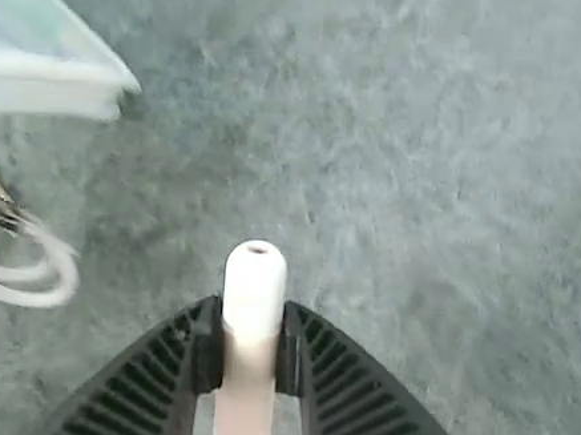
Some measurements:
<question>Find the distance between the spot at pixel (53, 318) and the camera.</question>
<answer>About 271 mm.</answer>
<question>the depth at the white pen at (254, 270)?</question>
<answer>About 119 mm.</answer>
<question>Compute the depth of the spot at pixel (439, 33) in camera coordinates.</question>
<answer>About 314 mm.</answer>
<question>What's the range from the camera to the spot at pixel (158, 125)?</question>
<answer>About 295 mm.</answer>
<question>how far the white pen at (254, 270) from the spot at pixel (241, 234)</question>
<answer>About 165 mm.</answer>
